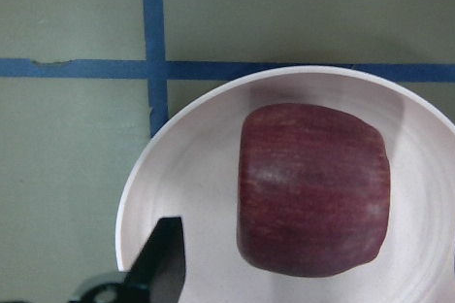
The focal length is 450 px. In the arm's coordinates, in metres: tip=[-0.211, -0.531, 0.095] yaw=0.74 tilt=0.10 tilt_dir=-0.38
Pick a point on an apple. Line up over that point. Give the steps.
Apple: pixel (313, 180)
Where the gripper would land: (315, 210)
Offset right in the image ~ -0.001 m
Offset up in the image ~ 0.011 m
Image right, in the arm's axes = (cos(yaw), sin(yaw)) = (cos(0.74), sin(0.74)) = (0.738, 0.674)
Image up, in the arm's axes = (-sin(yaw), cos(yaw)) = (-0.674, 0.738)
Move = offset right * image right + offset up * image up = -0.001 * (0.738, 0.674) + 0.011 * (-0.674, 0.738) = (-0.008, 0.007) m
Goal = tip + move = (-0.211, -0.531) + (-0.008, 0.007) = (-0.219, -0.524) m
Distance to move = sqrt((-0.008)**2 + 0.007**2) = 0.011 m
Lined up before the move (within 0.02 m)? 0.011 < 0.02, so yes
